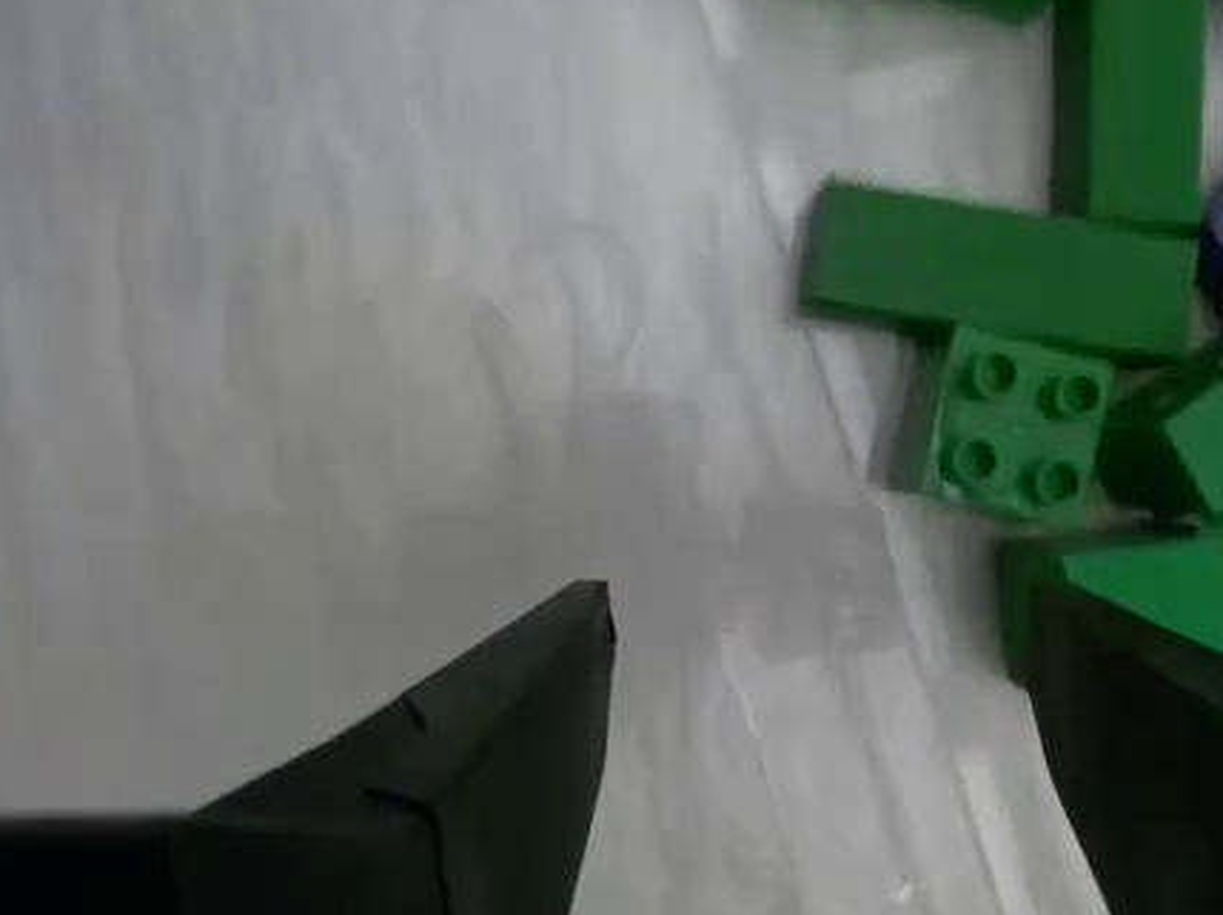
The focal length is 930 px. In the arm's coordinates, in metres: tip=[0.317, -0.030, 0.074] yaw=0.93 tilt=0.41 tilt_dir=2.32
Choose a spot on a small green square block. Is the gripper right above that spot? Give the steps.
Small green square block: at (1022, 417)
Going straight down, the gripper lands at: (743, 585)
Gap right in the image ≈ 0.048 m
Gap up in the image ≈ 0.032 m
Image right, in the arm's axes = (cos(yaw), sin(yaw)) = (cos(0.93), sin(0.93)) = (0.598, 0.802)
Image up, in the arm's axes = (-sin(yaw), cos(yaw)) = (-0.802, 0.598)
Move = gap right × image right + gap up × image up = 0.048 × (0.598, 0.802) + 0.032 × (-0.802, 0.598) = (0.003, 0.058) m
New position = tip + move = (0.317, -0.030) + (0.003, 0.058) = (0.320, 0.028) m
Length of the move = √(0.003² + 0.058²) = 0.058 m
Lined up (within 0.02 m)? 0.058 ≥ 0.02, so no
